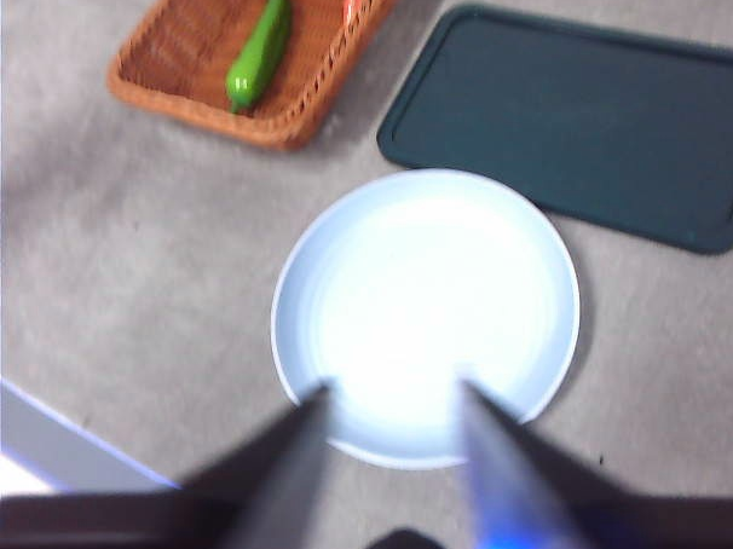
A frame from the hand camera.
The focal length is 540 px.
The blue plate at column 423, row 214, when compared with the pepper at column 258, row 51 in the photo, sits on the right.
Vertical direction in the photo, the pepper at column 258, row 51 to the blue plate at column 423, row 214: down.
